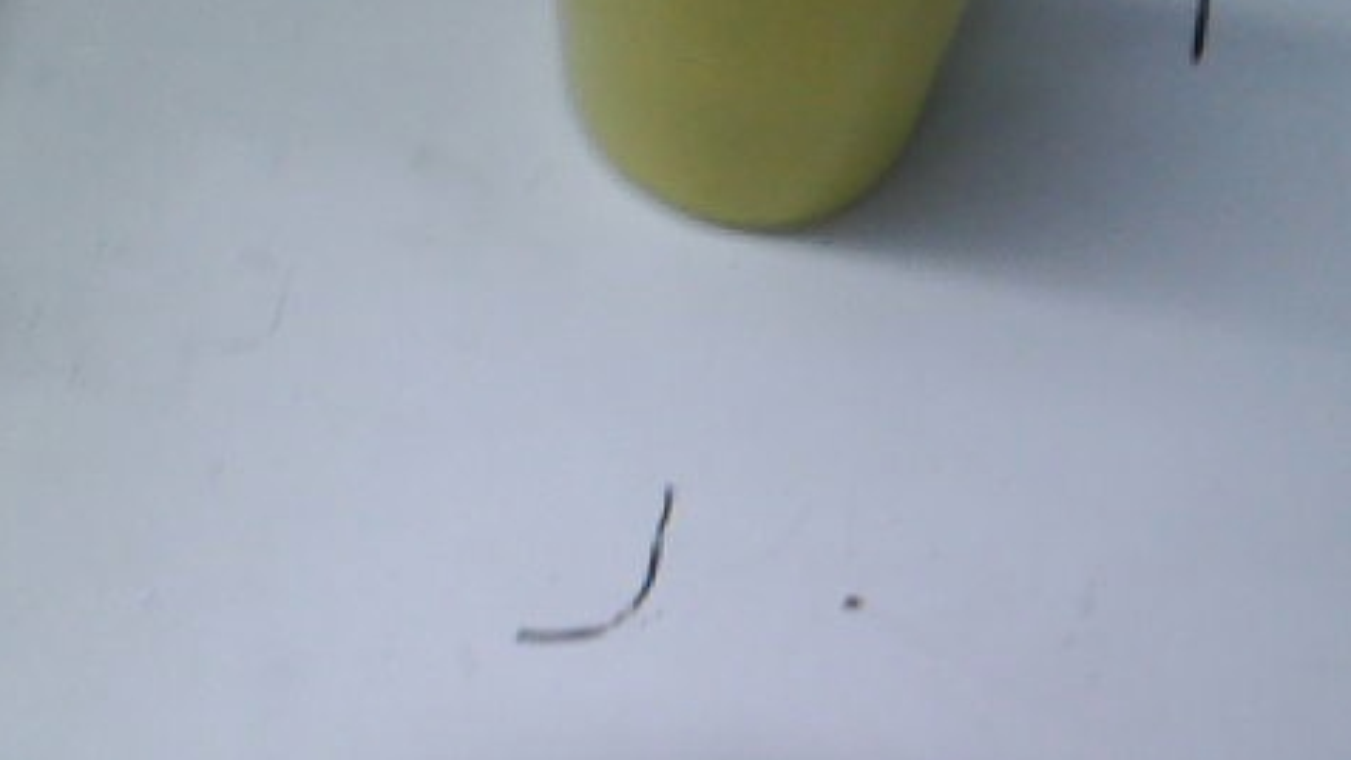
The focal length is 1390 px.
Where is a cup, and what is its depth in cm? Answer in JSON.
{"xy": [750, 69], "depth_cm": 19.7}
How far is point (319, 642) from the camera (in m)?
0.223
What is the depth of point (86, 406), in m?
0.224
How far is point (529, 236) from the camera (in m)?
0.240
